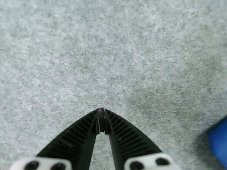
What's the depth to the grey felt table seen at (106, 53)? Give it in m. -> Approximately 0.165 m.
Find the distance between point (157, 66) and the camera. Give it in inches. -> About 6.6 in from the camera.
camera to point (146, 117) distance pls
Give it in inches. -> The camera is 7.2 in from point (146, 117).
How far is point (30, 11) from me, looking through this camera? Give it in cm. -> 15.7 cm or so.
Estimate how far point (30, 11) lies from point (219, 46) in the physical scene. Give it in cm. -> The distance is about 18.9 cm.
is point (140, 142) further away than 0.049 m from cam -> yep
